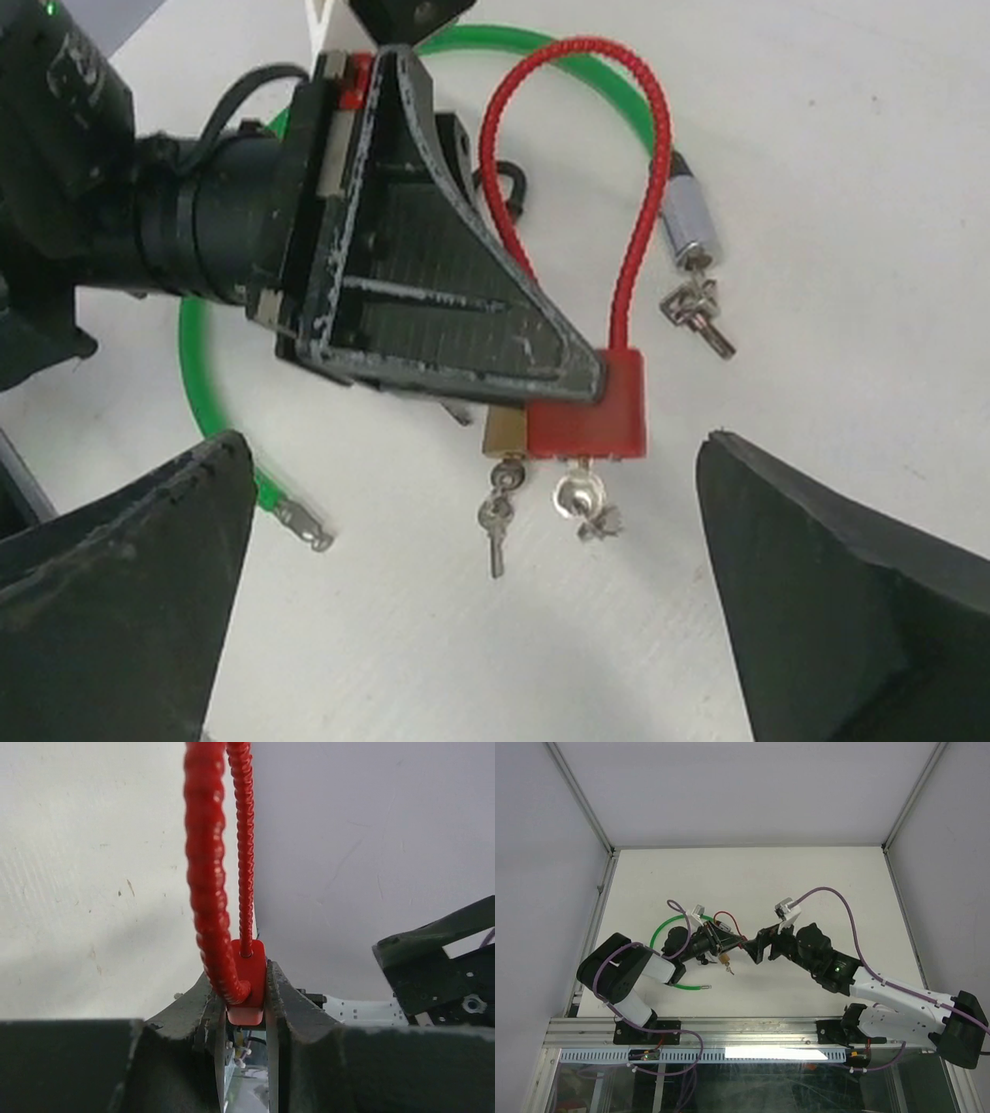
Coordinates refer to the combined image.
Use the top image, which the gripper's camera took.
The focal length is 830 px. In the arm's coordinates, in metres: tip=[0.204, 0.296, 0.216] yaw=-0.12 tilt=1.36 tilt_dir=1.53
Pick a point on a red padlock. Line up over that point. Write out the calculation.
Red padlock: pixel (594, 417)
Where the gripper would land: (659, 622)
Gap right in the image ≈ 0.004 m
Gap up in the image ≈ 0.039 m
Image right, in the arm's axes = (cos(yaw), sin(yaw)) = (cos(-0.12), sin(-0.12)) = (0.993, -0.120)
Image up, in the arm's axes = (-sin(yaw), cos(yaw)) = (0.120, 0.993)
Move = gap right * image right + gap up * image up = 0.004 * (0.993, -0.120) + 0.039 * (0.120, 0.993) = (0.009, 0.038) m
New position = tip + move = (0.204, 0.296) + (0.009, 0.038) = (0.213, 0.334) m
Length of the move = sqrt(0.009^2 + 0.038^2) = 0.039 m
Lined up to begin with (within 0.02 m)? 0.039 >= 0.02, so no
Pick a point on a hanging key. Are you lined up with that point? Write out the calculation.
Hanging key: pixel (494, 523)
Where the gripper would land: (659, 622)
Gap right in the image ≈ -0.066 m
Gap up in the image ≈ 0.044 m
Image right, in the arm's axes = (cos(yaw), sin(yaw)) = (cos(-0.12), sin(-0.12)) = (0.993, -0.120)
Image up, in the arm's axes = (-sin(yaw), cos(yaw)) = (0.120, 0.993)
Move = gap right * image right + gap up * image up = -0.066 * (0.993, -0.120) + 0.044 * (0.120, 0.993) = (-0.060, 0.052) m
New position = tip + move = (0.204, 0.296) + (-0.060, 0.052) = (0.144, 0.348) m
Length of the move = sqrt((-0.060)^2 + 0.052^2) = 0.079 m
Lined up (within 0.02 m)? 0.079 >= 0.02, so no
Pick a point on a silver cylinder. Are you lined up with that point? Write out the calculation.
Silver cylinder: pixel (693, 220)
Where the gripper would land: (659, 622)
Gap right in the image ≈ 0.033 m
Gap up in the image ≈ 0.163 m
Image right, in the arm's axes = (cos(yaw), sin(yaw)) = (cos(-0.12), sin(-0.12)) = (0.993, -0.120)
Image up, in the arm's axes = (-sin(yaw), cos(yaw)) = (0.120, 0.993)
Move = gap right * image right + gap up * image up = 0.033 * (0.993, -0.120) + 0.163 * (0.120, 0.993) = (0.052, 0.158) m
New position = tip + move = (0.204, 0.296) + (0.052, 0.158) = (0.256, 0.454) m
Length of the move = sqrt(0.052^2 + 0.158^2) = 0.166 m
Lined up (within 0.02 m)? 0.166 >= 0.02, so no
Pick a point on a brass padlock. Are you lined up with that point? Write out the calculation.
Brass padlock: pixel (505, 430)
Where the gripper would land: (659, 622)
Gap right in the image ≈ -0.057 m
Gap up in the image ≈ 0.082 m
Image right, in the arm's axes = (cos(yaw), sin(yaw)) = (cos(-0.12), sin(-0.12)) = (0.993, -0.120)
Image up, in the arm's axes = (-sin(yaw), cos(yaw)) = (0.120, 0.993)
Move = gap right * image right + gap up * image up = -0.057 * (0.993, -0.120) + 0.082 * (0.120, 0.993) = (-0.047, 0.088) m
New position = tip + move = (0.204, 0.296) + (-0.047, 0.088) = (0.157, 0.384) m
Length of the move = sqrt((-0.047)^2 + 0.088^2) = 0.100 m
Lined up (within 0.02 m)? 0.100 >= 0.02, so no
